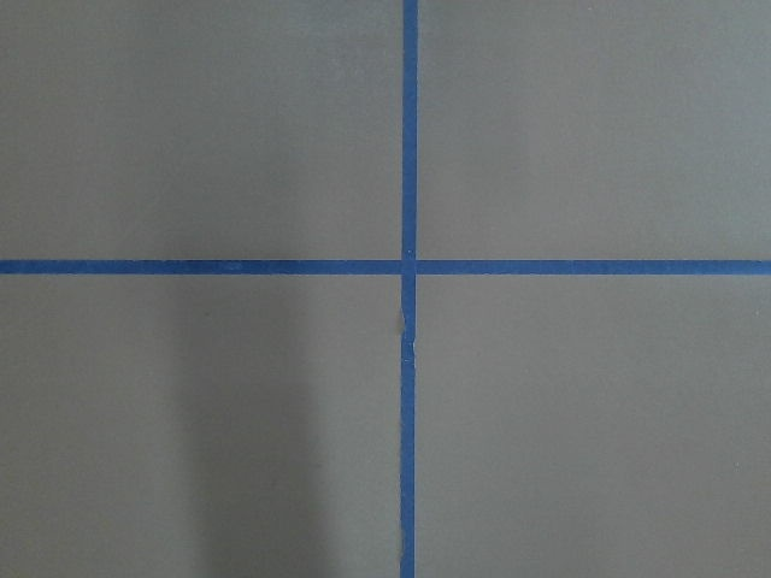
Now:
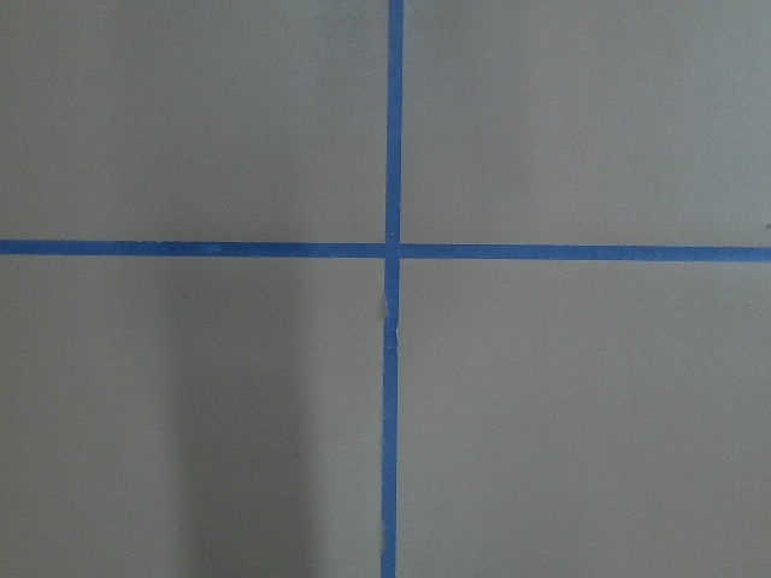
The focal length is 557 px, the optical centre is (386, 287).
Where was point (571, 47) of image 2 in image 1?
[582, 66]
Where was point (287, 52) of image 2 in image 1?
[304, 73]
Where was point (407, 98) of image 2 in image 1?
[422, 117]
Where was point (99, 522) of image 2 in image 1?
[127, 532]
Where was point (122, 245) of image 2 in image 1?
[145, 264]
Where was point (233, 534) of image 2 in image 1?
[256, 542]
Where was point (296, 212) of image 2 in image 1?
[315, 230]
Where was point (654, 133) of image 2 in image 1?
[663, 149]
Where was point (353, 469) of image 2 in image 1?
[372, 479]
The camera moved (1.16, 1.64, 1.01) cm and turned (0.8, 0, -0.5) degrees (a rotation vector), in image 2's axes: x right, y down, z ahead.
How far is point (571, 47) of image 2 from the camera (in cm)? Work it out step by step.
Match in image 1: (582, 66)
Lens distortion: small
With the camera's turn undone = (582, 66) rotated by (-0.8, 0, 0.5) degrees = (583, 77)
Parallax in y = 77 - 47 = 30 px
Pixels from centre = 77 - 287 = -210 px
Depth = (focal length · move down - pixels from centre · move ahead) / parallax = (557 · 1.64 - (-210) · 1.01) / 30 = (913.48 - (-212.1)) / 30 = 1125.58 / 30 = 37.5 cm
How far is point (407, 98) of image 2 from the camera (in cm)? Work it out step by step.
Match in image 1: (422, 117)
Lens distortion: small
With the camera's turn undone = (422, 117) rotated by (-0.8, 0, 0.5) degrees = (423, 126)
Parallax in y = 126 - 98 = 28 px
Pixels from centre = 126 - 287 = -161 px
Depth = (focal length · move down - pixels from centre · move ahead) / parallax = (557 · 1.64 - (-161) · 1.01) / 28 = (913.48 - (-162.61)) / 28 = 1076.09 / 28 = 38.4 cm
